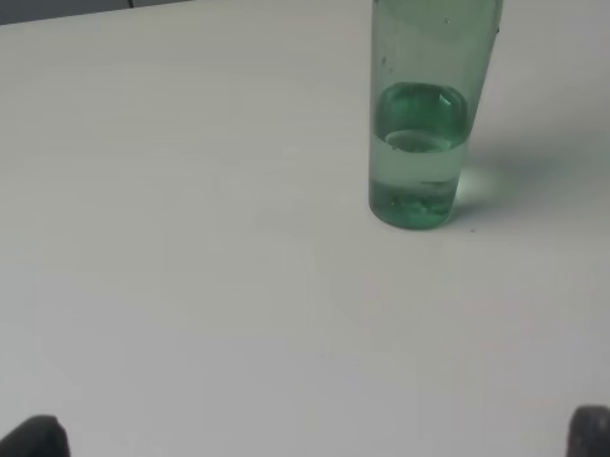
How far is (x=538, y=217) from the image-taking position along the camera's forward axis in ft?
1.57

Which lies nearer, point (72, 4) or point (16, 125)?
point (16, 125)

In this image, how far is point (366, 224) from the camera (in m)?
0.48

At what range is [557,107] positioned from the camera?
55.7 cm

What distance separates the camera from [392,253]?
0.46 metres

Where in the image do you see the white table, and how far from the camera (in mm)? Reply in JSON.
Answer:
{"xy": [133, 227], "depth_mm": 477}

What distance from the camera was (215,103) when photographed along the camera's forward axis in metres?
0.56

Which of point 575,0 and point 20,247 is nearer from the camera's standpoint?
point 20,247

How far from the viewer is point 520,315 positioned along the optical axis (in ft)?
1.38

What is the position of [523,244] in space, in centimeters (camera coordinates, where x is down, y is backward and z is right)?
(1.0, -46.1, 13.1)

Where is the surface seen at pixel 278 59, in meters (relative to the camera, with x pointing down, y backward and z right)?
(-0.133, -0.600, -0.021)

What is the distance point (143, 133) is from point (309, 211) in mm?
141

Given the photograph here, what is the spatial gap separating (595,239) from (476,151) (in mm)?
104

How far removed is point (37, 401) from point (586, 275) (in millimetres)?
310

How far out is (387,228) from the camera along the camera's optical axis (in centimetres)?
47.8

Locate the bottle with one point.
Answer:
(421,127)

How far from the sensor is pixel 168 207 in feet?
1.61

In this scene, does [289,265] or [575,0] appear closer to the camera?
[289,265]

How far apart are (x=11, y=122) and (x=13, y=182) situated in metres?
0.06
